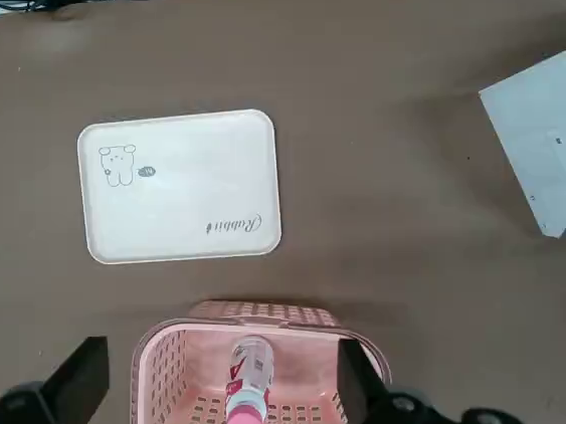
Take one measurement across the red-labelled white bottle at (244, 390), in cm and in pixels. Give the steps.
Physical size ≈ 5.1 cm
Edges: (226, 388), (268, 394)
Size in the image = √((268 - 226)² + (394 - 388)²) = 42 px
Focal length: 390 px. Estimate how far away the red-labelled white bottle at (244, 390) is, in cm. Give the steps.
Depth = focal length × physical size / size in the image = 390 × 5.1 / 42 = 47.4 cm
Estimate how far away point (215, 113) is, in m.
0.60
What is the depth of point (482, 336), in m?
0.60
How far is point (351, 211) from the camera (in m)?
0.60
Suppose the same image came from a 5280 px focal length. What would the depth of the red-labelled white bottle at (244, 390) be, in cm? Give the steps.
Depth = focal length × physical size / size in the image = 5280 × 5.1 / 42 = 641.1 cm
